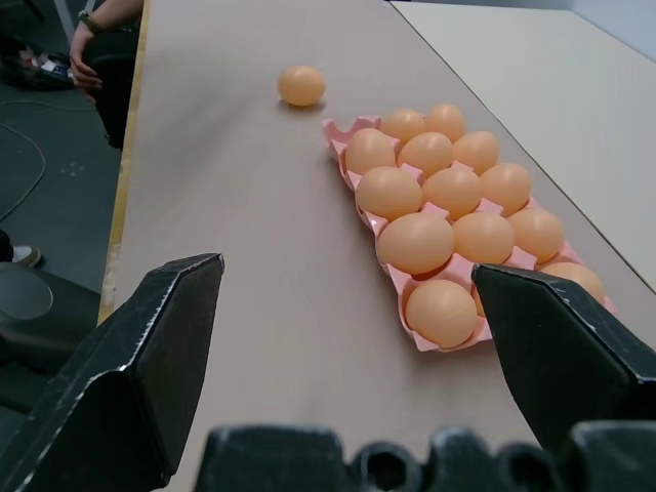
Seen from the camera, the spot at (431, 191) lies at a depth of 29.8 cm.
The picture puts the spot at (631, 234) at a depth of 34.3 cm.
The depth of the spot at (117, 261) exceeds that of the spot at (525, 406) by 18.6 cm.
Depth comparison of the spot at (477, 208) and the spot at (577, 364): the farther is the spot at (477, 208).
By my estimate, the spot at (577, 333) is 6.5 cm from the camera.
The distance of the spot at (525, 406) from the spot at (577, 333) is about 2.3 cm.
